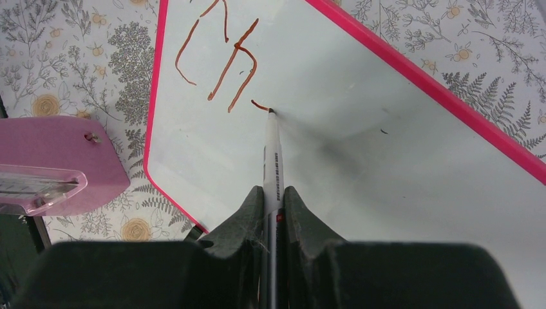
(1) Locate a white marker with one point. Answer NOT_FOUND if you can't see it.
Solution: <271, 160>
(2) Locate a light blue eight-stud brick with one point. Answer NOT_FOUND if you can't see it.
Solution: NOT_FOUND
